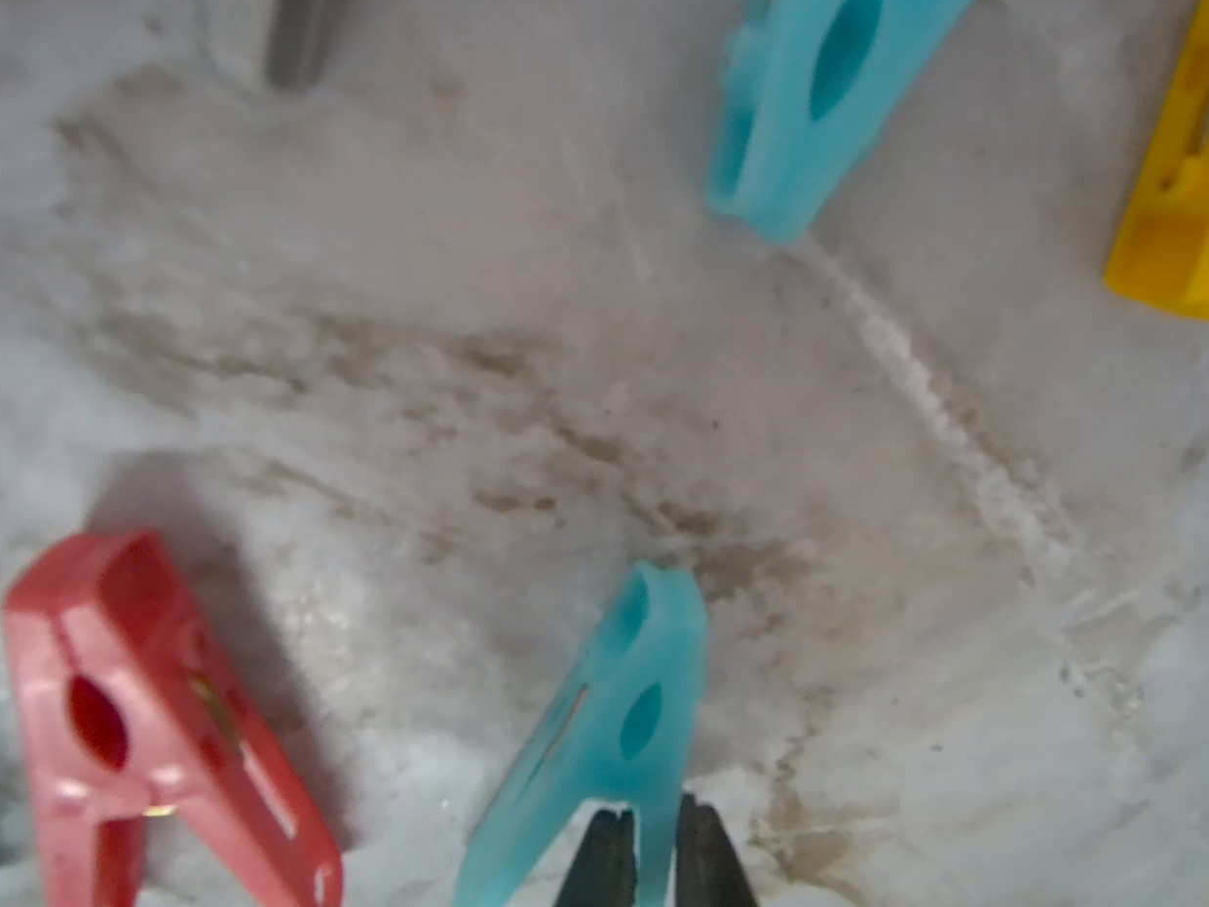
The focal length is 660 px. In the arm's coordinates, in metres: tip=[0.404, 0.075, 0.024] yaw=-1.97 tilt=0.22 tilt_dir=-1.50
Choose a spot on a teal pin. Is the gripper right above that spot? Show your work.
Teal pin: pixel (626, 696)
Going straight down, the gripper lands at: (651, 793)
Gap right in the image ≈ -0.005 m
Gap up in the image ≈ 0.027 m
Image right, in the arm's axes = (cos(yaw), sin(yaw)) = (cos(-1.97), sin(-1.97)) = (-0.389, -0.921)
Image up, in the arm's axes = (-sin(yaw), cos(yaw)) = (0.921, -0.389)
Move = gap right × image right + gap up × image up = -0.005 × (-0.389, -0.921) + 0.027 × (0.921, -0.389) = (0.027, -0.006) m
Goal = tip + move = (0.404, 0.075) + (0.027, -0.006) = (0.431, 0.069) m
Distance to move = √(0.027² + (-0.006)²) = 0.028 m
Lined up (within 0.02 m)? 0.028 ≥ 0.02, so no
